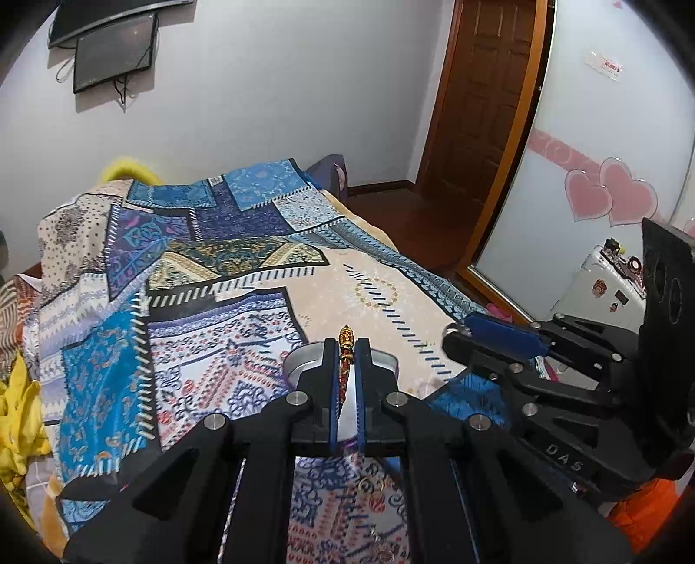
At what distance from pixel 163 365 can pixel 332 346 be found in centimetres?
21.1

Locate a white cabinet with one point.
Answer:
(608, 282)

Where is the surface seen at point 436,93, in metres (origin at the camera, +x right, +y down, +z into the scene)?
(0.677, -1.431, 1.601)

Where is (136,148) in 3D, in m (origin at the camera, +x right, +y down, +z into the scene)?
(-0.999, -0.620, 0.840)

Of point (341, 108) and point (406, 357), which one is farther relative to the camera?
point (341, 108)

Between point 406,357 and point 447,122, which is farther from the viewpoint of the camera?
point 447,122

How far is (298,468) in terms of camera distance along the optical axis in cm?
16.9

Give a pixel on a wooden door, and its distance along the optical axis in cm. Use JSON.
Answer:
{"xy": [478, 108], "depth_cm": 139.9}

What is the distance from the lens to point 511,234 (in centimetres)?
103.6

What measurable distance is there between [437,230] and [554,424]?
1.84m

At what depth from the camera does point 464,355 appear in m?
0.14

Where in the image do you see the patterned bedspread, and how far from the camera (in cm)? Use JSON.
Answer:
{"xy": [195, 303], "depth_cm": 26.2}

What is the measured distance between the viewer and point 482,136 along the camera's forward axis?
1.47 meters

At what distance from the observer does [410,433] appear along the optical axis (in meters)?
0.06

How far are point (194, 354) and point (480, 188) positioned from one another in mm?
1914

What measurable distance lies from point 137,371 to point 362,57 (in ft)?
5.88

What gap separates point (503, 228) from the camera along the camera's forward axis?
106.3 cm

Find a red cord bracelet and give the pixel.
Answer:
(345,364)

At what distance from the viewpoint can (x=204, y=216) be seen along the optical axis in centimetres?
57.1

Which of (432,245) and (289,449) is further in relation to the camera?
(432,245)

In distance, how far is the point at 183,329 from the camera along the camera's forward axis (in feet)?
0.79
